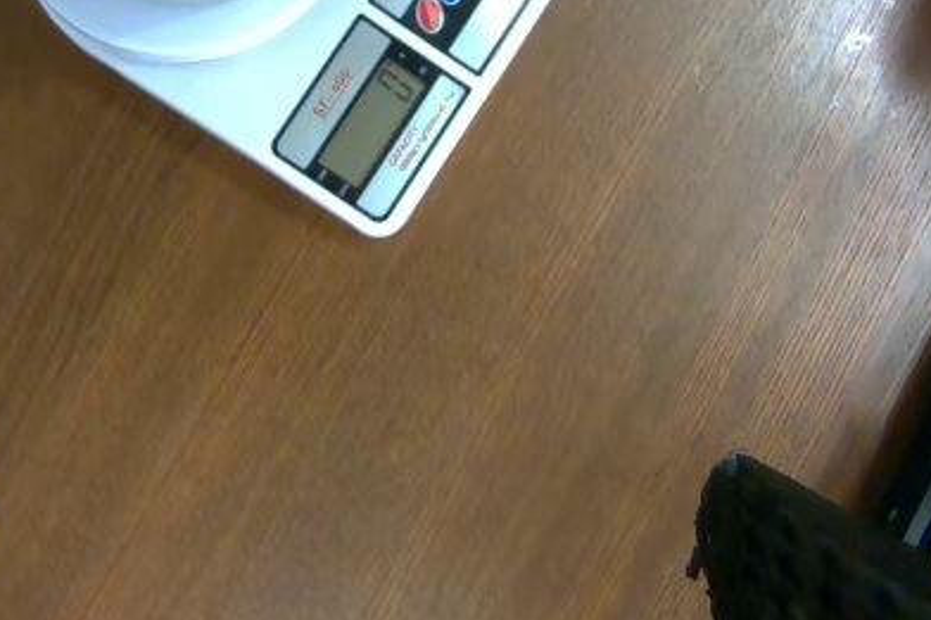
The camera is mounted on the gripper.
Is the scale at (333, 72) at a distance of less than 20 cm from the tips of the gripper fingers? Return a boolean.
False
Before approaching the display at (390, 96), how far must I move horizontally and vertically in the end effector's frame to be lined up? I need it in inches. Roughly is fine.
Right by 1 in, then down by 1 in
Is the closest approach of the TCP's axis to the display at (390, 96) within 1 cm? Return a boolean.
False
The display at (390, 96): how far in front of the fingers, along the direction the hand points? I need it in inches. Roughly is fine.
9 in
